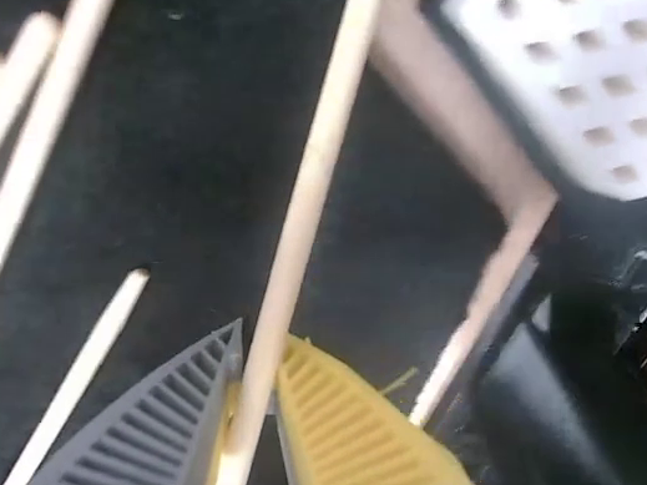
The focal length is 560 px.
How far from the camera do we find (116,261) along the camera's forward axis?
163mm

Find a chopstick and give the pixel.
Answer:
(309, 202)

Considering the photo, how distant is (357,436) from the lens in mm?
95

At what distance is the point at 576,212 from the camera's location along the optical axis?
15.4cm

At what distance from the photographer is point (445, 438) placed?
0.588ft

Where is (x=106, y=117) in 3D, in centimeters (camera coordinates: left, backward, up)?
(5.7, -14.8, 3.2)

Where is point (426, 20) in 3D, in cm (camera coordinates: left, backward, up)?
(-2.5, -13.8, 5.3)

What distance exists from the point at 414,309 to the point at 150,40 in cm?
10.2

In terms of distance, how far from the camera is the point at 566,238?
157mm

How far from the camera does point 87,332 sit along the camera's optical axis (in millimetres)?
172

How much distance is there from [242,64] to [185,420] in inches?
3.49

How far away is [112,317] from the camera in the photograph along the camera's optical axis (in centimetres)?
16.9

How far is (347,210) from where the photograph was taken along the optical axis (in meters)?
0.155

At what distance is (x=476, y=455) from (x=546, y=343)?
0.045 m

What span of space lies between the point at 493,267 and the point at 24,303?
0.138 meters
